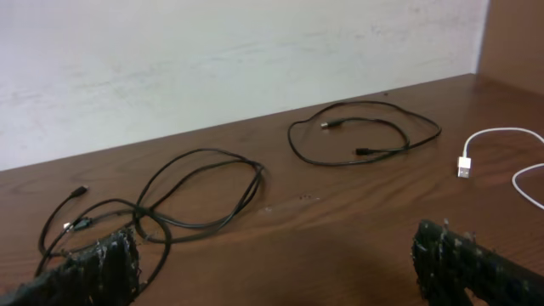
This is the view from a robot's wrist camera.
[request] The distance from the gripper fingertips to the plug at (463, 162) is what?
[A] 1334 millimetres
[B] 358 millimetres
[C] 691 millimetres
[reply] B
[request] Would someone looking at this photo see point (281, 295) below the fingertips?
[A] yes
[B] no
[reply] A
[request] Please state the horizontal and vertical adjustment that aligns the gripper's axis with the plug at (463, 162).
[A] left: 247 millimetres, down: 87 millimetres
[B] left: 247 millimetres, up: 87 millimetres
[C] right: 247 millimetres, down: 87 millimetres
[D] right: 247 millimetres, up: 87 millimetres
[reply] C
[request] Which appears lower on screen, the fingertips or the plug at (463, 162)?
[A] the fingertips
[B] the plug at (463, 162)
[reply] A
